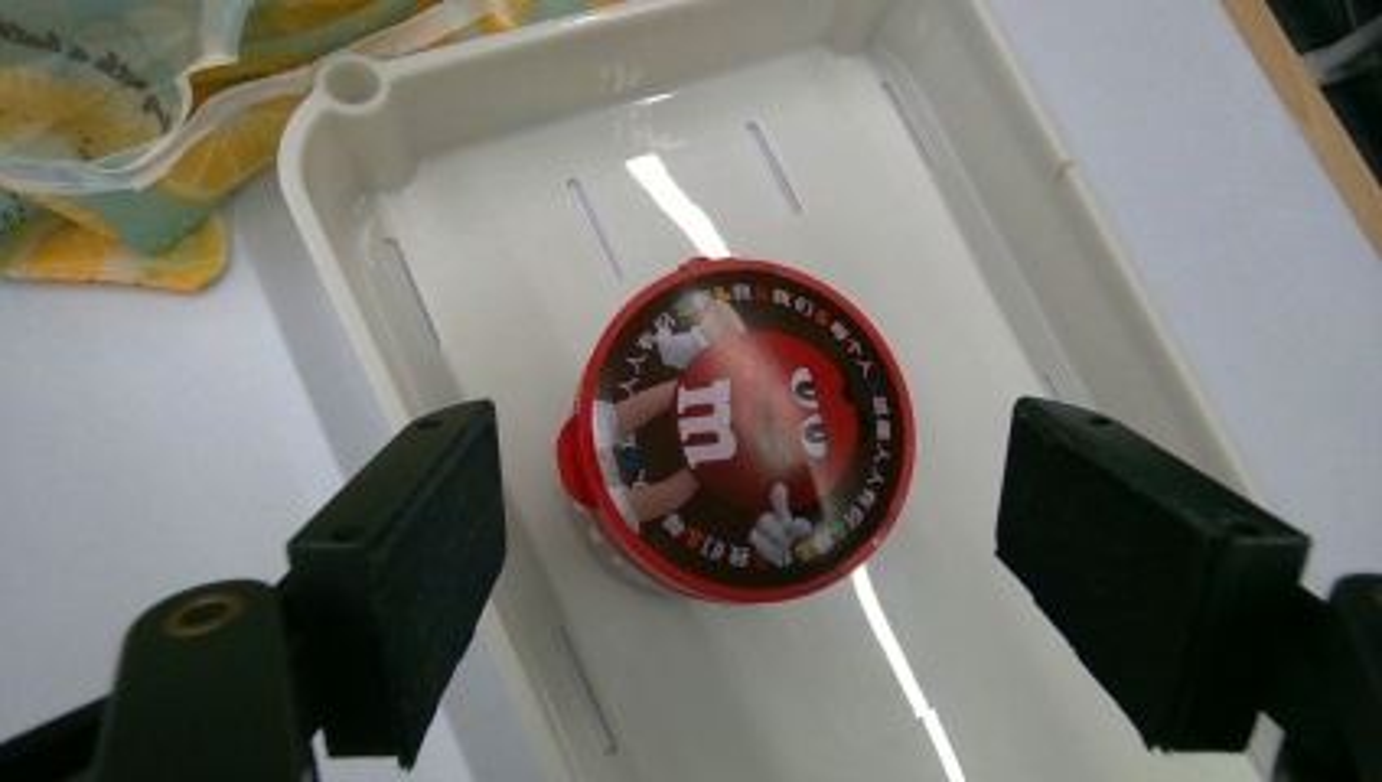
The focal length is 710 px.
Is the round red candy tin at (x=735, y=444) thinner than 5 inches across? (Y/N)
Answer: Y
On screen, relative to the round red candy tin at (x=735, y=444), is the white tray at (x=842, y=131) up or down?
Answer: up
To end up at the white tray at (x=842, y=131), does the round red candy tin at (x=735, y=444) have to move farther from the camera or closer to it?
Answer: farther
